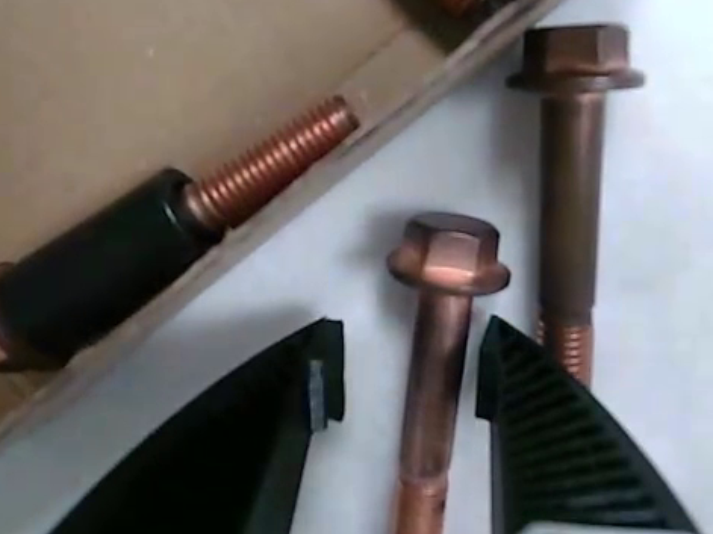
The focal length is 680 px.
Say the depth of the cardboard box seen at (76, 18). I need it in mm. Roughly is fine. The camera is separated from the cardboard box seen at (76, 18) by 127 mm.
what is distance of the bolt seen at (448, 253) to the camera
I need it in mm. Roughly is fine. The bolt seen at (448, 253) lies at roughly 110 mm from the camera.
Where along the depth axis is the surface at (657, 44), counting from the camera? I need it in mm. Roughly is fine. Seen from the camera, the surface at (657, 44) lies at a depth of 115 mm.
